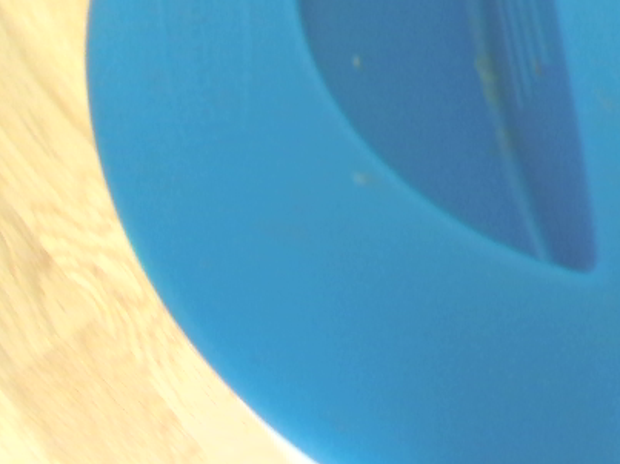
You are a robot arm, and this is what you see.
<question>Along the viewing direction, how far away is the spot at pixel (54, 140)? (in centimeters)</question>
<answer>It's roughly 42.5 cm from the lens.</answer>
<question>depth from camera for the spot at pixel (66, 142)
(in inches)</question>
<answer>Close to 16.7 in.</answer>
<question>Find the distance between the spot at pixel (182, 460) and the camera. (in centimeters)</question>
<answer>Depth: 44.3 cm.</answer>
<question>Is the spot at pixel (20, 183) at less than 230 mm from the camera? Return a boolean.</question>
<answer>False</answer>
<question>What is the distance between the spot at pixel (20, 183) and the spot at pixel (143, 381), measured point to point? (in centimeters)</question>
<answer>It comes to 10.5 cm.</answer>
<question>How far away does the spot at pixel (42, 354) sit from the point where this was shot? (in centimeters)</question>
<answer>The depth is 43.7 cm.</answer>
